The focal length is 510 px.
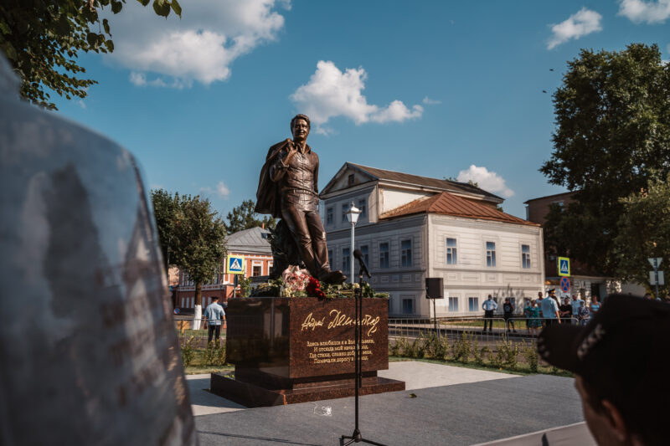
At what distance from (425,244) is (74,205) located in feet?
106

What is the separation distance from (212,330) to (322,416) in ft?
34.7

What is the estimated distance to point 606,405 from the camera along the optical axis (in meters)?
0.99

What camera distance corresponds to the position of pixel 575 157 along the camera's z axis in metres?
38.5

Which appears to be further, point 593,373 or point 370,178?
point 370,178

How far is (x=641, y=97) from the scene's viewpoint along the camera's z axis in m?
34.8

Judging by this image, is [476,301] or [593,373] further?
[476,301]

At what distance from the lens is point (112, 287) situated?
2.03ft

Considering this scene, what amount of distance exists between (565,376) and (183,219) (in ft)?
103

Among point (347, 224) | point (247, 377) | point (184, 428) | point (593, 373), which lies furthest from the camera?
point (347, 224)

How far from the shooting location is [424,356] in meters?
14.0

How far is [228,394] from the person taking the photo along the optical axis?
310 inches

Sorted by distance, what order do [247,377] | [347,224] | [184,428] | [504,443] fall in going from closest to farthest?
[184,428], [504,443], [247,377], [347,224]

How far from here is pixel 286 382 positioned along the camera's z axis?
23.9ft

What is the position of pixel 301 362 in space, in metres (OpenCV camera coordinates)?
(-0.48, 2.01, 7.28)

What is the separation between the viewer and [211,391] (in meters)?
8.36

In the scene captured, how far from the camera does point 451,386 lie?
8.78 meters

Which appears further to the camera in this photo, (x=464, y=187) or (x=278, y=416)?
(x=464, y=187)

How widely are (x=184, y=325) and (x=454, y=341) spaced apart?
8.87m

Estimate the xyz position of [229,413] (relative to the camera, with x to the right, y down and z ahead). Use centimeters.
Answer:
(-136, 244, 648)

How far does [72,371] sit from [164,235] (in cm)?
4040

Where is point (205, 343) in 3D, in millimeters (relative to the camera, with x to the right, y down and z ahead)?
(-4353, 4057, 17031)

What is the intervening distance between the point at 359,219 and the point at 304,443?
111 feet
